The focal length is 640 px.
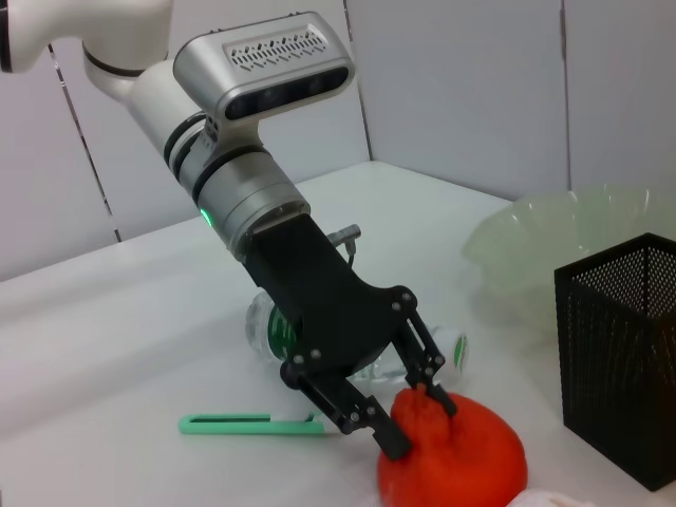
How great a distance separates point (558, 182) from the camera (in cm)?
69.3

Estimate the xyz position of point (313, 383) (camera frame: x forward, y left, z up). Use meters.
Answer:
(0.331, 0.017, -0.067)

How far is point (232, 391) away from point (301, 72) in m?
0.285

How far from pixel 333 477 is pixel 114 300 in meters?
0.400

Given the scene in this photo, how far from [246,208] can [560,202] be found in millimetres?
350

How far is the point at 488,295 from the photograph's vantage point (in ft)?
1.893

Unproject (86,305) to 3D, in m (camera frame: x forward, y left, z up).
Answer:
(0.708, 0.284, -0.056)

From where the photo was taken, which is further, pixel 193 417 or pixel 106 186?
pixel 106 186

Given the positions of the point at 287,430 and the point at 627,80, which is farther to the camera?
the point at 627,80

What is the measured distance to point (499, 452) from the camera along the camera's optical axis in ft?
1.096

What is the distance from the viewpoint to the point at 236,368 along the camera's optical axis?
1.769 feet

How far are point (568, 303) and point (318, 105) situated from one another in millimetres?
670

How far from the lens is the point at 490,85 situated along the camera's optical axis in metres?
0.731

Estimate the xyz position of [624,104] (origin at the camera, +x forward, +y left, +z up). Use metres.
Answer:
(0.585, -0.253, 0.137)

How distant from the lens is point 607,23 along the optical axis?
57.0 cm

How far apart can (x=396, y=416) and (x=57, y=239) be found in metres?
0.651

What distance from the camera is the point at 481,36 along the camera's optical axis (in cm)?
71.6

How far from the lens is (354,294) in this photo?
351 millimetres

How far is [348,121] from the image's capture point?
3.254 ft

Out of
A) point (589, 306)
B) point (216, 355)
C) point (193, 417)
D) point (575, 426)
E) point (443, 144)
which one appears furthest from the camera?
point (443, 144)

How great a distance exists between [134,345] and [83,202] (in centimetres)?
33.2

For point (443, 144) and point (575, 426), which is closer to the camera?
point (575, 426)

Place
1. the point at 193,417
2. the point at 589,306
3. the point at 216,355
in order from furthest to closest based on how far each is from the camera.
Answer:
1. the point at 216,355
2. the point at 193,417
3. the point at 589,306
